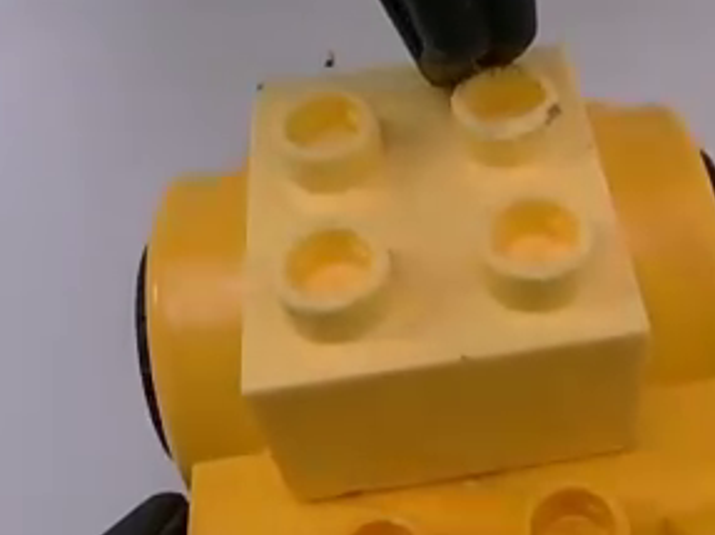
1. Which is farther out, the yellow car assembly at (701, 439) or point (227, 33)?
Point (227, 33).
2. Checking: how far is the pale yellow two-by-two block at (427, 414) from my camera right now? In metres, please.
0.082 metres.
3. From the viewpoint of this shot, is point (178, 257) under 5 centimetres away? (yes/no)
No.
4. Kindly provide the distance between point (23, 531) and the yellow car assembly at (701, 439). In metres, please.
0.078 metres.
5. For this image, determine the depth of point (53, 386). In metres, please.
0.132 metres.
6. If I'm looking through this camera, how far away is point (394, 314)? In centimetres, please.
8.0 centimetres.
